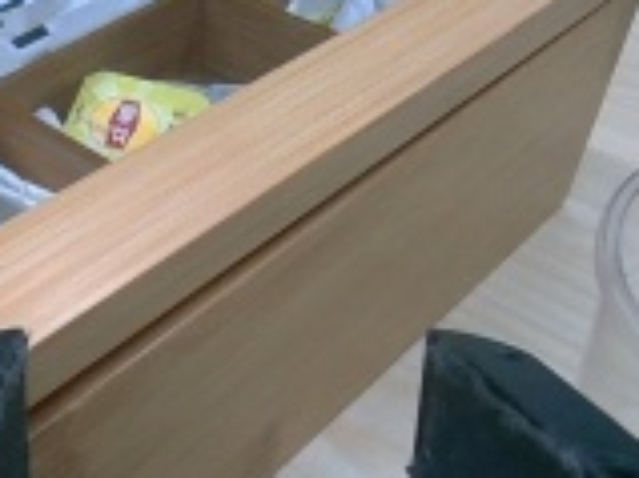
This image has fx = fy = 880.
Seen from the camera, the point at (452, 142) lies at a depth of 0.196 m.
Seen from the camera, the point at (110, 283) lies at a depth of 0.121 m.
In camera coordinates, the point at (383, 22) has a depth of 0.190 m.
The point at (287, 78) sits 0.169 m from the camera.
